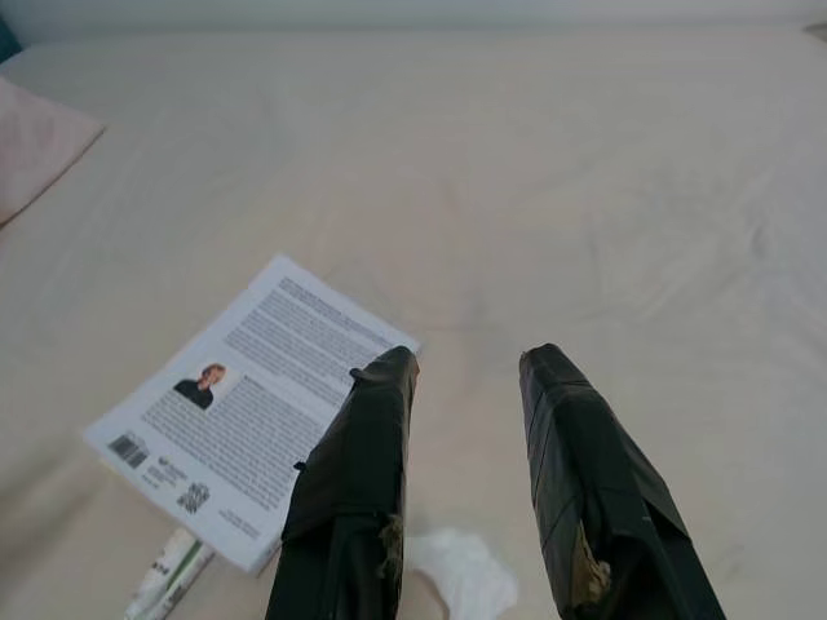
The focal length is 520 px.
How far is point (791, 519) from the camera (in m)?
0.311
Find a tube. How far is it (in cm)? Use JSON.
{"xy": [166, 571], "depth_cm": 31.5}
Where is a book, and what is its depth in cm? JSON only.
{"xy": [252, 406], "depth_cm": 36.5}
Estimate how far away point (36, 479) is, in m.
0.377
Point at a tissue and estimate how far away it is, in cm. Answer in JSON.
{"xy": [459, 571], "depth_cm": 30.5}
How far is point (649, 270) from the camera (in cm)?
45.3
